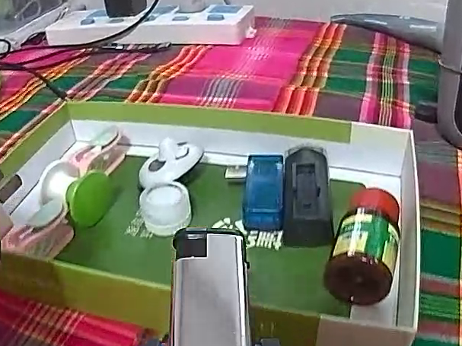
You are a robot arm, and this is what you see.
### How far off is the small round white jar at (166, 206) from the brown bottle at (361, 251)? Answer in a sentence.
In the real scene, the brown bottle at (361, 251) and the small round white jar at (166, 206) are separated by 0.11 metres, point to point.

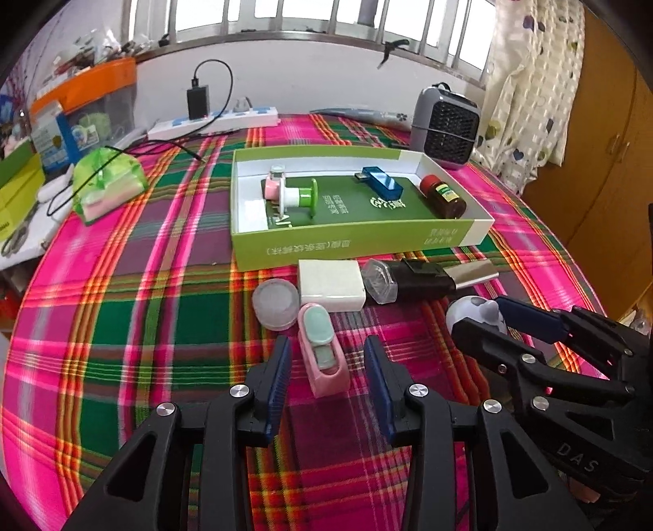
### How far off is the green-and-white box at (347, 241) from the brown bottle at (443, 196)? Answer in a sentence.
In the real scene, the brown bottle at (443, 196) and the green-and-white box at (347, 241) are separated by 0.14 metres, point to point.

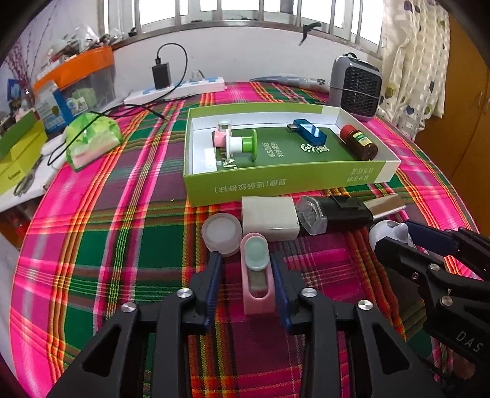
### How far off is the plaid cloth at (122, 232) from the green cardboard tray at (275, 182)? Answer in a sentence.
In the real scene, the green cardboard tray at (275, 182) and the plaid cloth at (122, 232) are separated by 0.14 metres, point to point.

